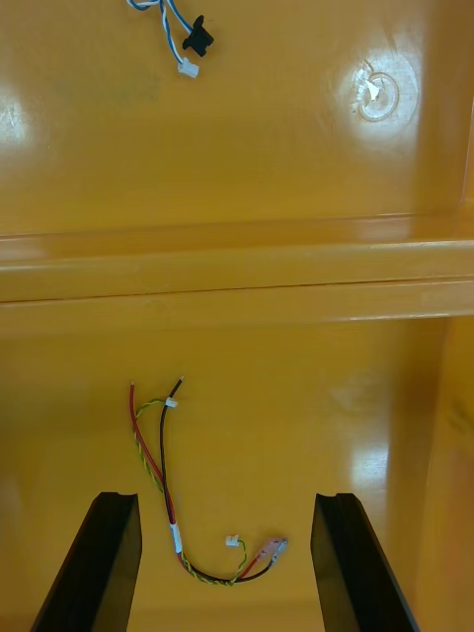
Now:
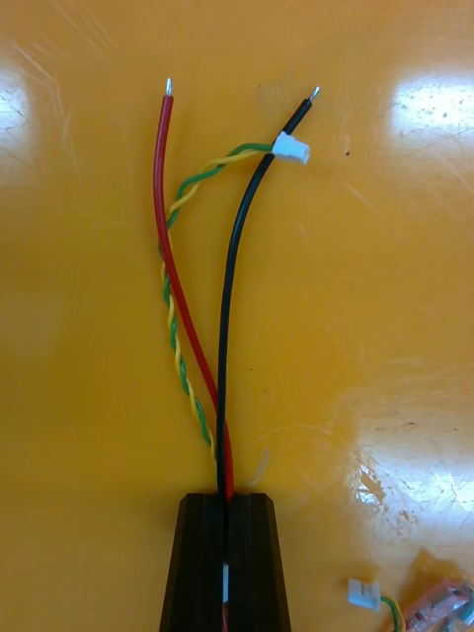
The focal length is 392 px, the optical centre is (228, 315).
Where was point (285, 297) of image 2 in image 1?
[180, 439]
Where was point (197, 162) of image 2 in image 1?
[141, 402]
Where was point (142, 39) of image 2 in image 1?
[118, 370]
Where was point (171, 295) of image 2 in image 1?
[138, 443]
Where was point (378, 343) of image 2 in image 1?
[218, 451]
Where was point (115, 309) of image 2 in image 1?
[119, 449]
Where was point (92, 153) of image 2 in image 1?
[105, 403]
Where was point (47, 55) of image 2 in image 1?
[87, 378]
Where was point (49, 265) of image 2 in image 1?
[94, 437]
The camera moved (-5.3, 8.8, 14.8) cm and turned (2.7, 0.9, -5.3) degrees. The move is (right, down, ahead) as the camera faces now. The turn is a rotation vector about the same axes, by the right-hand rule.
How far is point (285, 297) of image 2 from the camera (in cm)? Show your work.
Match in image 1: (180, 439)
Lens distortion: small
Without the rotation = (180, 439) rotated by (-2.7, -0.9, 5.3) degrees = (161, 455)
Shift in y = 455 - 297 = 158 px
Pixels from centre = 455 - 315 = 140 px
Depth = (focal length × move down - pixels from centre × move ahead) / shift = (392 × 8.8 - 140 × 14.8) / 158 = (3449.6 - 2072) / 158 = 1377.6 / 158 = 8.7 cm
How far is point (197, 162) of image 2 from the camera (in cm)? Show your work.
Match in image 1: (141, 402)
Lens distortion: small
Without the rotation = (141, 402) rotated by (-2.7, -0.9, 5.3) degrees = (125, 413)
Shift in y = 413 - 162 = 251 px
Pixels from centre = 413 - 315 = 98 px
Depth = (focal length × move down - pixels from centre × move ahead) / shift = (392 × 8.8 - 98 × 14.8) / 251 = (3449.6 - 1450.4) / 251 = 1999.2 / 251 = 8.0 cm
